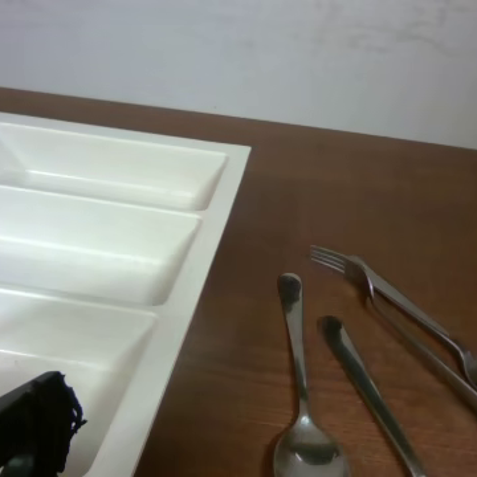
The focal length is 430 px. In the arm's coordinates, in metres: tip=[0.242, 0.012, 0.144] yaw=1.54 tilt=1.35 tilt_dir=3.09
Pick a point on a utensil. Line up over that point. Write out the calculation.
Utensil: pixel (334, 331)
Going straight down, the gripper lands: below the image
Offset right in the image: about 0.057 m
Offset up in the image: about 0.156 m
Image right, in the arm's axes = (cos(yaw), sin(yaw)) = (cos(1.54), sin(1.54)) = (0.031, 1.000)
Image up, in the arm's axes = (-sin(yaw), cos(yaw)) = (-1.000, 0.031)
Move = offset right * image right + offset up * image up = 0.057 * (0.031, 1.000) + 0.156 * (-1.000, 0.031) = (-0.154, 0.062) m
Target = tip + move = (0.242, 0.012) + (-0.154, 0.062) = (0.088, 0.074) m
Distance to move = sqrt((-0.154)^2 + 0.062^2) = 0.166 m
Lined up before moving (within 0.02 m)? 0.166 >= 0.02, so no
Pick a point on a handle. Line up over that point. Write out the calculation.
Handle: pixel (289, 286)
Going straight down, the gripper lands: below the image
Offset right in the image: about 0.025 m
Offset up in the image: about 0.198 m
Image right, in the arm's axes = (cos(yaw), sin(yaw)) = (cos(1.54), sin(1.54)) = (0.031, 1.000)
Image up, in the arm's axes = (-sin(yaw), cos(yaw)) = (-1.000, 0.031)
Move = offset right * image right + offset up * image up = 0.025 * (0.031, 1.000) + 0.198 * (-1.000, 0.031) = (-0.197, 0.031) m
Target = tip + move = (0.242, 0.012) + (-0.197, 0.031) = (0.045, 0.043) m
Distance to move = sqrt((-0.197)^2 + 0.031^2) = 0.199 m
Lined up before moving (within 0.02 m)? 0.199 >= 0.02, so no
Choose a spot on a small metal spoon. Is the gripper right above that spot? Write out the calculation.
Small metal spoon: pixel (308, 451)
Going straight down, the gripper lands: below the image
Offset right in the image: about 0.034 m
Offset up in the image: about 0.066 m
Image right, in the arm's axes = (cos(yaw), sin(yaw)) = (cos(1.54), sin(1.54)) = (0.031, 1.000)
Image up, in the arm's axes = (-sin(yaw), cos(yaw)) = (-1.000, 0.031)
Move = offset right * image right + offset up * image up = 0.034 * (0.031, 1.000) + 0.066 * (-1.000, 0.031) = (-0.065, 0.036) m
Target = tip + move = (0.242, 0.012) + (-0.065, 0.036) = (0.177, 0.048) m
Distance to move = sqrt((-0.065)^2 + 0.036^2) = 0.074 m
Lined up (within 0.02 m)? 0.074 >= 0.02, so no
